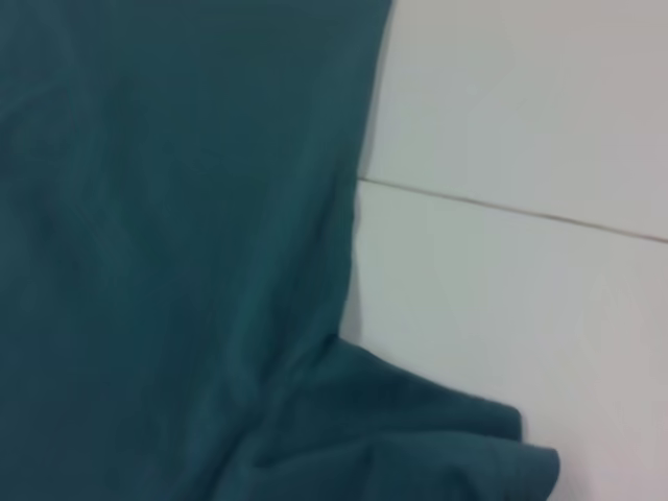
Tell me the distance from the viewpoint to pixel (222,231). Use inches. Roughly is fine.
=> 11
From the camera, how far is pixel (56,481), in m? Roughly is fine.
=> 0.21
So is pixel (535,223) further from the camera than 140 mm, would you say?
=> Yes.
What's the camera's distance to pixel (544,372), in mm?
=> 267
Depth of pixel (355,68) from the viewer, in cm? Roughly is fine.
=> 37
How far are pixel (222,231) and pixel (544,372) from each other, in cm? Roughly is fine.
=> 15
